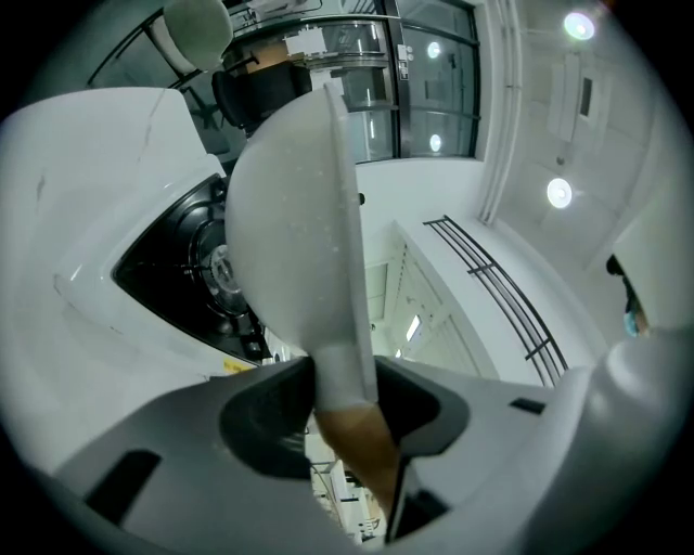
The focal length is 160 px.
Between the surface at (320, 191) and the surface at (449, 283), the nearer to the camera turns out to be the surface at (320, 191).
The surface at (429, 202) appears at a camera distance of two hundred eighty-nine centimetres.
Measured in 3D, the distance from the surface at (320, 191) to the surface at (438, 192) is three hundred sixty-four centimetres.
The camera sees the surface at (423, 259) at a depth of two hundred forty-six centimetres.
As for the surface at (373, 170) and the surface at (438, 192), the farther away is the surface at (438, 192).
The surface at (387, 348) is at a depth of five hundred eighty-one centimetres.
